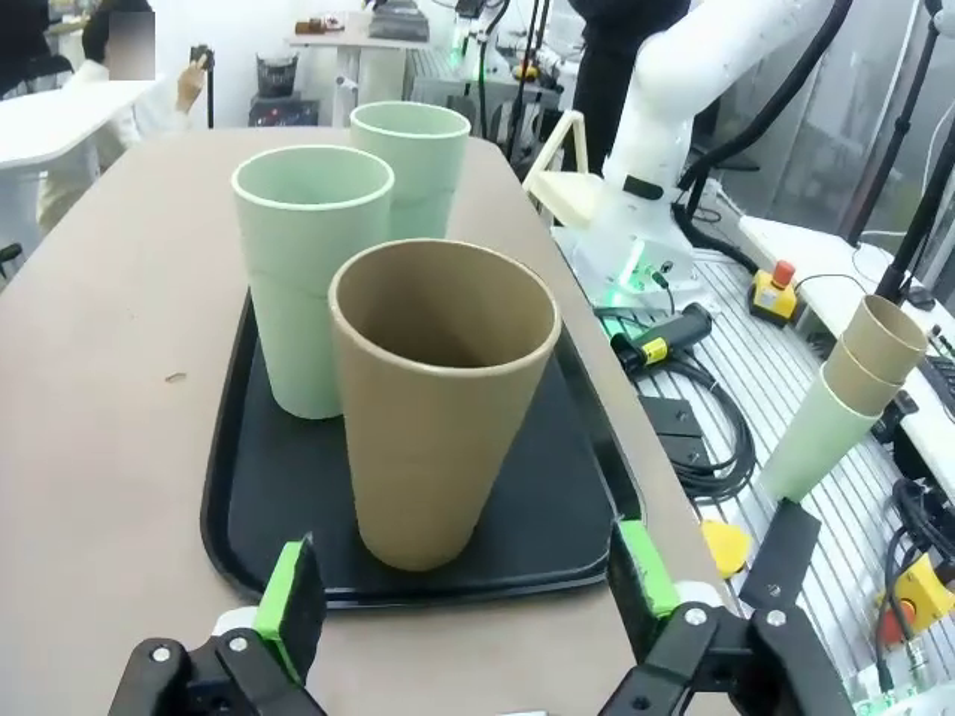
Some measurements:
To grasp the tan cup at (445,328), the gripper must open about 7.2 cm.
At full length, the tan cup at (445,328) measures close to 13.7 cm.
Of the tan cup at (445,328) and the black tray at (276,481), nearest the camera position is the tan cup.
